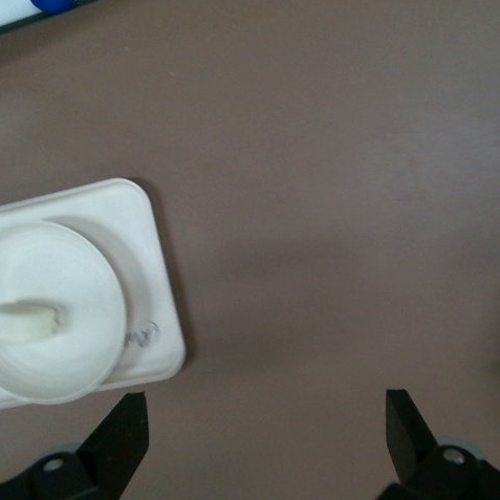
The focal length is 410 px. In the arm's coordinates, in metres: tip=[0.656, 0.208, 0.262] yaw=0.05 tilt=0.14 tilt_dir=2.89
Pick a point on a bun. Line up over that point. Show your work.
Bun: pixel (26, 320)
Spot straight below the gripper: (314, 288)
Gap right in the picture ≈ -0.298 m
Gap up in the picture ≈ -0.028 m
Picture right, in the arm's axes = (cos(yaw), sin(yaw)) = (cos(0.05), sin(0.05)) = (0.999, 0.050)
Picture up, in the arm's axes = (-sin(yaw), cos(yaw)) = (-0.050, 0.999)
Move = gap right * picture right + gap up * picture up = -0.298 * (0.999, 0.050) + (-0.028) * (-0.050, 0.999) = (-0.296, -0.043) m
New position = tip + move = (0.656, 0.208) + (-0.296, -0.043) = (0.360, 0.165) m
Length of the move = sqrt((-0.296)^2 + (-0.043)^2) = 0.299 m
Lined up already (within 0.02 m)? 0.299 >= 0.02, so no
